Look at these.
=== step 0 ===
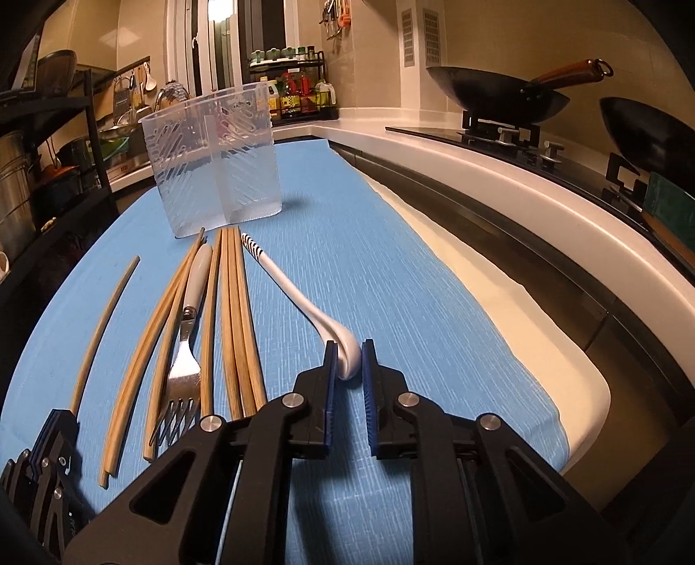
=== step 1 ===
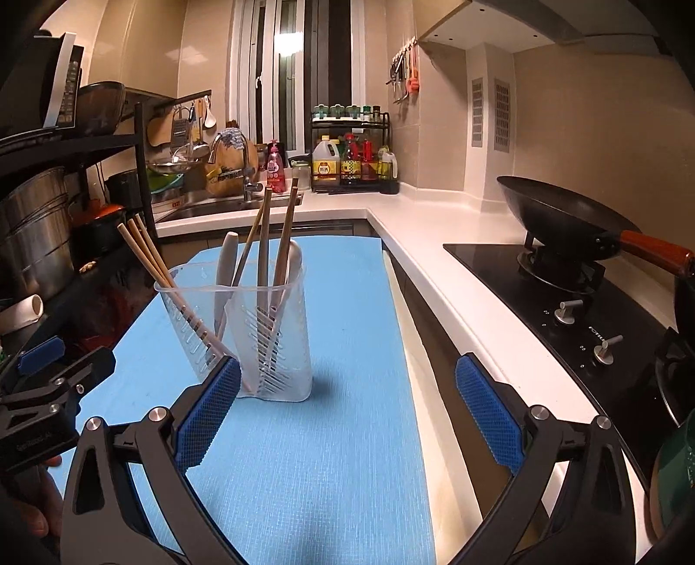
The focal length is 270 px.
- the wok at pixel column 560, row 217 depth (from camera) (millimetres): 297
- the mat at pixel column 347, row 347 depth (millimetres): 358
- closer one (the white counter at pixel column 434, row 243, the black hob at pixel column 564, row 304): black hob
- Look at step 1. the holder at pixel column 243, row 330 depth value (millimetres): 235
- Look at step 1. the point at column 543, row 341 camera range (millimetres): 264
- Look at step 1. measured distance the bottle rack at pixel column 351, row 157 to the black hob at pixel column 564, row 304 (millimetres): 1133
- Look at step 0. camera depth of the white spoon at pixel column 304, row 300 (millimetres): 161
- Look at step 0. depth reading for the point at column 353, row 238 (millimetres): 230
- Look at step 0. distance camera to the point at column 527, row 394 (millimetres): 101
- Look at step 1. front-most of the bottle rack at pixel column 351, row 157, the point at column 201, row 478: point at column 201, row 478
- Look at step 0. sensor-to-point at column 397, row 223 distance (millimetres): 248
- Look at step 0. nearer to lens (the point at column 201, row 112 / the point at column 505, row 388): point at column 505, row 388
